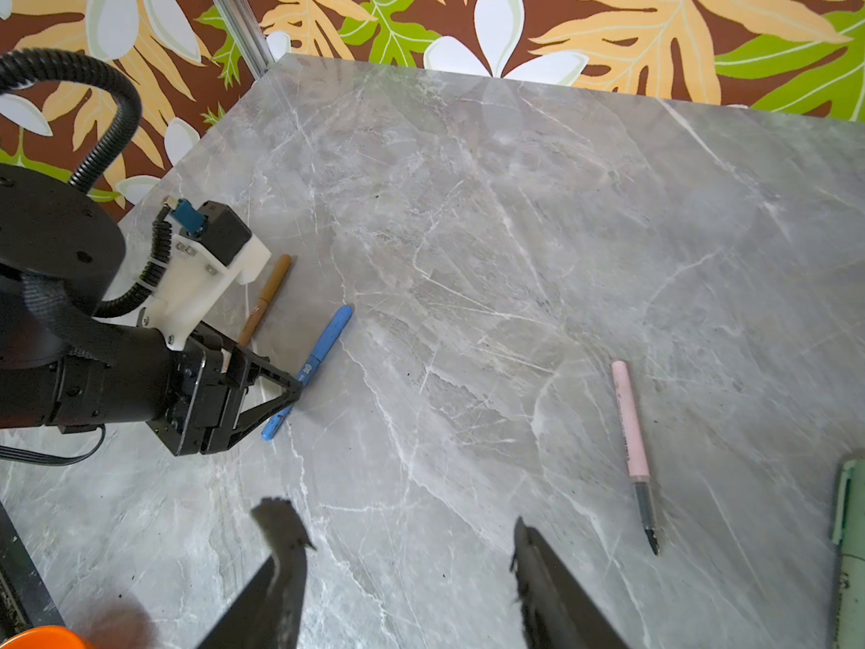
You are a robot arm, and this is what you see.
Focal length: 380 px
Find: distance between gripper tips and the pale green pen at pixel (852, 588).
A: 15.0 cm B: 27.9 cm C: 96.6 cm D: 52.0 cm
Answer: B
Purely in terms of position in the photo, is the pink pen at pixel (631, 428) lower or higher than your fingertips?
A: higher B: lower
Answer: A
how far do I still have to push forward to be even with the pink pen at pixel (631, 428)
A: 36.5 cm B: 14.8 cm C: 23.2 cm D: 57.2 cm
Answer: B
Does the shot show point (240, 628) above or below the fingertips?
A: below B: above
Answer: A
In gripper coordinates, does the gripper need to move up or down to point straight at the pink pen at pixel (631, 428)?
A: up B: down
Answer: B
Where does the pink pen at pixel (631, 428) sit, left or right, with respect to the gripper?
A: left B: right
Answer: B
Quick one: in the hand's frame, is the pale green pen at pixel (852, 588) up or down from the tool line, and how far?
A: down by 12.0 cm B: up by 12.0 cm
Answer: A
